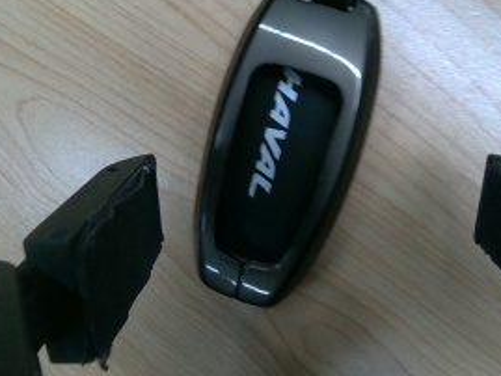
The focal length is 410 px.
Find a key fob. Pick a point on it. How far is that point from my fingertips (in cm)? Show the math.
Where the fingertips would meet: pixel (314, 175), depth ~ 11.2 cm
Key fob: pixel (293, 112), depth ~ 11.4 cm
Forward = object depth - fingertip depth = 11.4 - 11.2 = 0.2 cm
Right of the fingertips ~ -0.6 cm
Down from the fingertips ~ -1.8 cm
Distance = sqrt(forward**2 + right**2 + down**2) = sqrt(0.2**2 + (-0.6)**2 + (-1.8)**2) = 1.9 cm
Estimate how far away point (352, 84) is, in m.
0.102
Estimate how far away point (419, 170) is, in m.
0.120
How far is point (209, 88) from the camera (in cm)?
12.7
